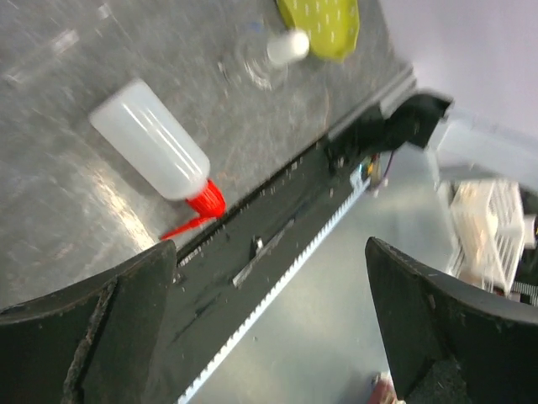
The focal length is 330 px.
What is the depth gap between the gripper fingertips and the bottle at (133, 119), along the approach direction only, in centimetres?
~15.0 centimeters.
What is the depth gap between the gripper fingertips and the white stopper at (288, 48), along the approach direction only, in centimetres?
~26.1 centimeters.
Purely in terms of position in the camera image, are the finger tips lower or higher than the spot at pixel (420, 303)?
Higher.
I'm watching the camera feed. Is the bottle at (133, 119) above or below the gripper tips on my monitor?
Above.
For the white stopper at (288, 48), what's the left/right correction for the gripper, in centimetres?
1.8 centimeters to the right.
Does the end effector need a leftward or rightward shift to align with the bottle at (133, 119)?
Left.
